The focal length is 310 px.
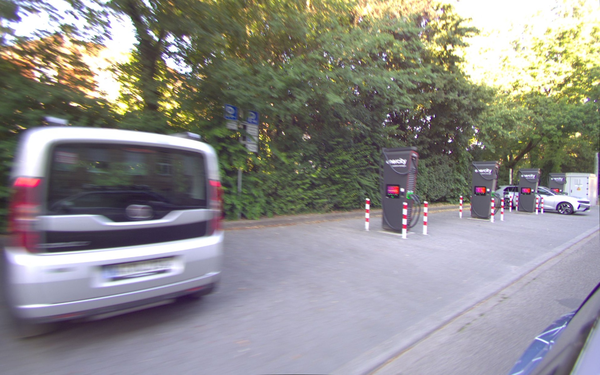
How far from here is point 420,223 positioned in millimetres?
10431

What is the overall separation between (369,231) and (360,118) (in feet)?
18.1

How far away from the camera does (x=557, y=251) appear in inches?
281

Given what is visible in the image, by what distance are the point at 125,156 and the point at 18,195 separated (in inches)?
31.7

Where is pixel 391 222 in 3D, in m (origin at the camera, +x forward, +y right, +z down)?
(8.87, 2.72, 1.04)

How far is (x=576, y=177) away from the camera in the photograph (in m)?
23.6

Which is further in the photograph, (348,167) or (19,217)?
(348,167)

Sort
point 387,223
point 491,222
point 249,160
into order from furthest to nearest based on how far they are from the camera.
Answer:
point 491,222 > point 249,160 > point 387,223

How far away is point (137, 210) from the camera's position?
2.78 metres

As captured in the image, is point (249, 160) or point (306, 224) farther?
point (249, 160)

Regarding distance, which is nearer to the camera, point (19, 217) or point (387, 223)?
point (19, 217)

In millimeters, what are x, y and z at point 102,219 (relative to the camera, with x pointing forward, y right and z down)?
(2612, -1633, 287)

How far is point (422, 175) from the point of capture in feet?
53.4

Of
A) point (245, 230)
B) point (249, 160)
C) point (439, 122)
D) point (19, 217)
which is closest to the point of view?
point (19, 217)

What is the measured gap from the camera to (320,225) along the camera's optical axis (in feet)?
30.2

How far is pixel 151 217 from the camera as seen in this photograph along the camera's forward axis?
2.86 metres

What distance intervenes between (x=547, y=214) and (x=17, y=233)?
1952 centimetres

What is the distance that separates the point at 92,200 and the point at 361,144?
11.3 metres

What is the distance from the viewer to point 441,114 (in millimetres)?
15593

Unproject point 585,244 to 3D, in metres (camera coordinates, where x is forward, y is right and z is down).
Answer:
(8.06, 7.53, 1.51)

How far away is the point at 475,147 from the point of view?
21.1 m

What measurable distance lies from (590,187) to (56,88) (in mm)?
31656

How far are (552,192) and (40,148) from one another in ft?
72.2
